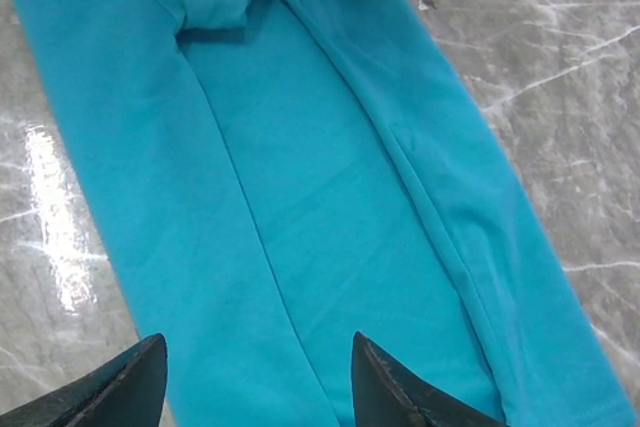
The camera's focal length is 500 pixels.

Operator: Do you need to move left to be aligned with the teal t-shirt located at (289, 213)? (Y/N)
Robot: N
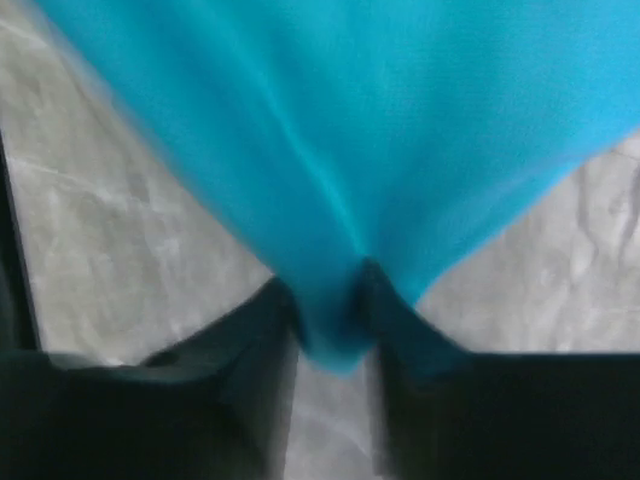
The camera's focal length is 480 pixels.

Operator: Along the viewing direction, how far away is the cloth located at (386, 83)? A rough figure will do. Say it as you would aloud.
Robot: one hundred thirty-six millimetres
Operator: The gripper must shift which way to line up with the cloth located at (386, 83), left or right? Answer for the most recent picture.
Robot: right
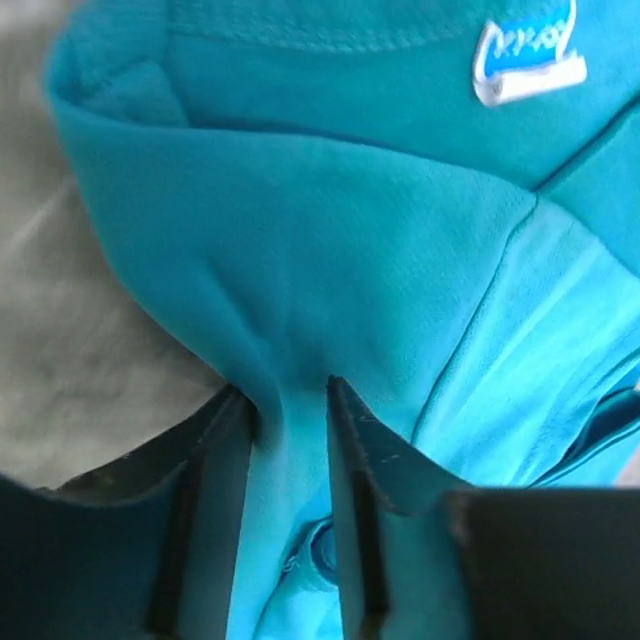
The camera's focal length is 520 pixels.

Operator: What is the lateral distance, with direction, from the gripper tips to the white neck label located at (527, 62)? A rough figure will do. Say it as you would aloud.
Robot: fifty-six millimetres to the right
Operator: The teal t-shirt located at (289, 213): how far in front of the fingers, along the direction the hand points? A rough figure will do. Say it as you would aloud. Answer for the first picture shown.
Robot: one hundred sixty-three millimetres
